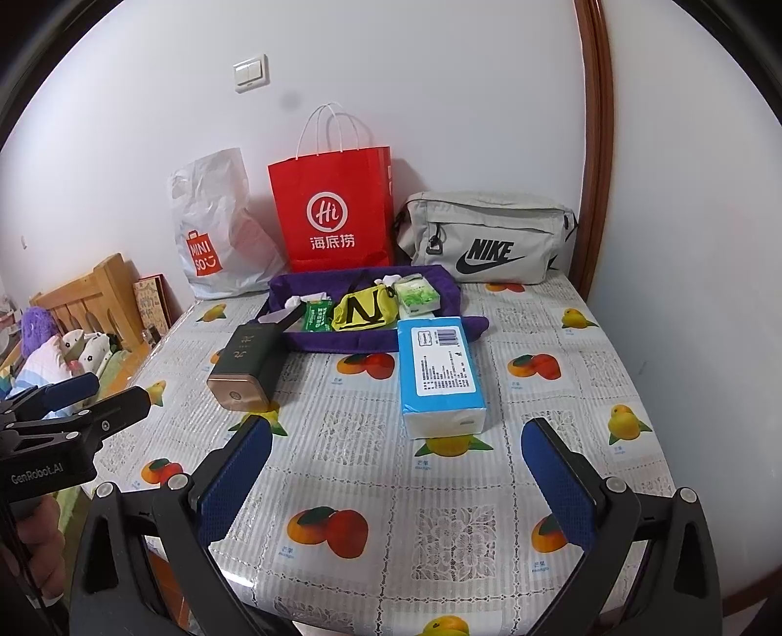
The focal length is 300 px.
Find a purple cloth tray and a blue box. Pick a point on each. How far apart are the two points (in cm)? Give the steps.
Purple cloth tray: pixel (335, 281), depth ≈ 60.1 cm
Blue box: pixel (444, 402), depth ≈ 30.3 cm
Gap in the image plane ≈ 24.8 cm
Depth gap = 60.1 − 30.3 = 29.8 cm
Distance = √(gap in the image plane² + depth gap²) = √(24.8² + 29.8²) = 38.8 cm
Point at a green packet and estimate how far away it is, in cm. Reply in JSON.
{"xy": [318, 312], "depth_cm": 52.3}
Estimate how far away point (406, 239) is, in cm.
60.6
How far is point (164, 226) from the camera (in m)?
0.671
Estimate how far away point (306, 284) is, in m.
0.599
